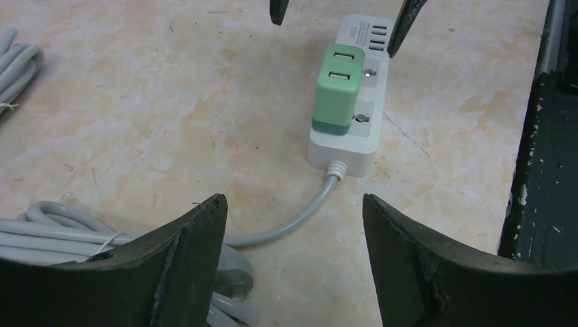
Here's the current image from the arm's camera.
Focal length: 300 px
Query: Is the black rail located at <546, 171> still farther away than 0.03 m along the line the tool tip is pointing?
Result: yes
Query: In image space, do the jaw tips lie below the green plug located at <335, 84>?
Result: yes
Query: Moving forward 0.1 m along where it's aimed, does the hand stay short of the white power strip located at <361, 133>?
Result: no
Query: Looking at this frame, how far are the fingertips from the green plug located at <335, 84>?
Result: about 0.07 m
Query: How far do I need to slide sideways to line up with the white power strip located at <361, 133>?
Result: right 0.05 m
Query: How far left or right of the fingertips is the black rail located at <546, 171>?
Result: right 0.19 m
